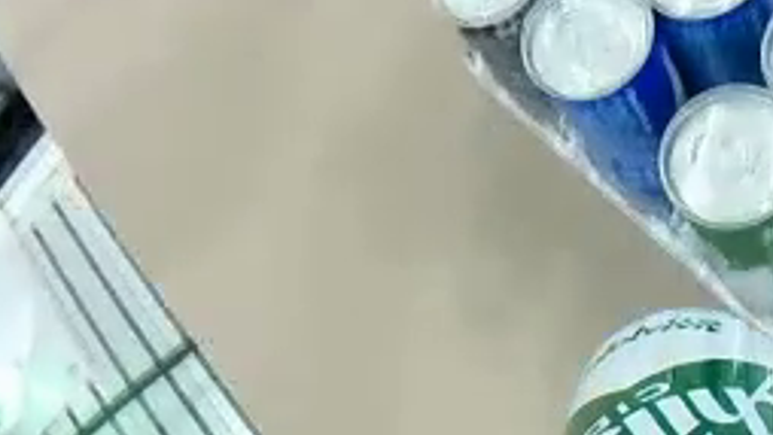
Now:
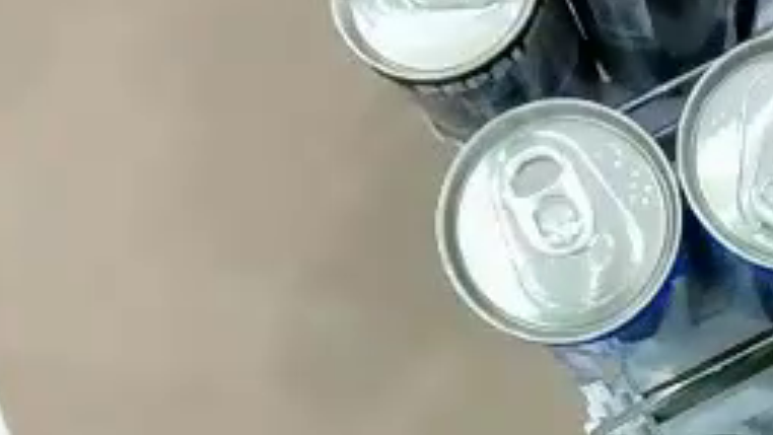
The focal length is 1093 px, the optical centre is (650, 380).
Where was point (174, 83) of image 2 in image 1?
[334, 168]
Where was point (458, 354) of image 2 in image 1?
[574, 258]
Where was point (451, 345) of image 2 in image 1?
[569, 254]
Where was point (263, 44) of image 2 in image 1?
[388, 123]
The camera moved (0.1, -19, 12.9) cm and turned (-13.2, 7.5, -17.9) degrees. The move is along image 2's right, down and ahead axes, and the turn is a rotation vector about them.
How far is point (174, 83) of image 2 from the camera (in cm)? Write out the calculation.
Same point in image 1: (334, 168)
Lens distortion: too large to triangulate
Depth by eye ≈ 38.4 cm
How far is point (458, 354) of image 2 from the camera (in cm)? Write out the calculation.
Same point in image 1: (574, 258)
Lens distortion: small
Without the rotation = (574, 258) rotated by (13.2, -7.5, 17.9) degrees = (507, -51)
Shift in y = -51 - 354 = -405 px
Pixels from centre = -51 - 380 = -431 px
Depth = (focal length * move down - pixels from centre * move ahead) / shift = (1093 * (-19) - (-431) * 12.9) / (-405) = (-20767 - (-5559.9)) / (-405) = -15207.1 / (-405) = 37.5 cm
